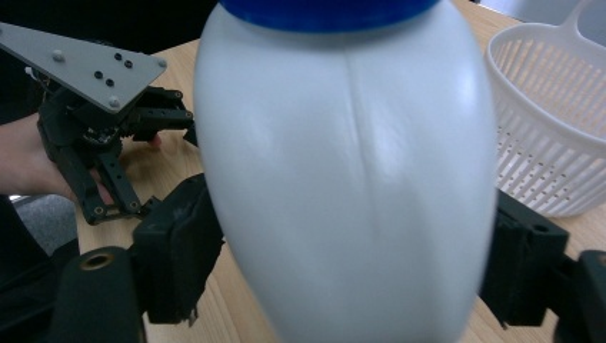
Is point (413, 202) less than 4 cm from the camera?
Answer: No.
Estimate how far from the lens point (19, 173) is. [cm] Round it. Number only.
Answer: 24
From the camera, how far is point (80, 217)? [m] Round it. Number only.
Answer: 0.27
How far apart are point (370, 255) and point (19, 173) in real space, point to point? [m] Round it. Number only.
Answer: 0.29
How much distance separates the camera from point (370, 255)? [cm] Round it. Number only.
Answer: 7
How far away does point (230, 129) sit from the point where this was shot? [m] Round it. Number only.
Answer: 0.07
